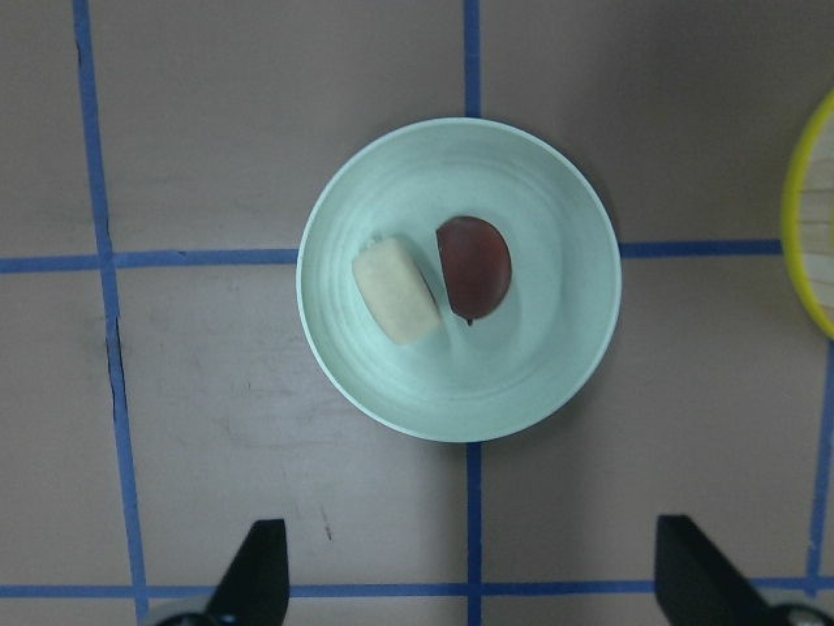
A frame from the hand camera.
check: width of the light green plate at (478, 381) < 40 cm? yes
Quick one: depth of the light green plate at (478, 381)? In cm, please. roughly 38.8 cm
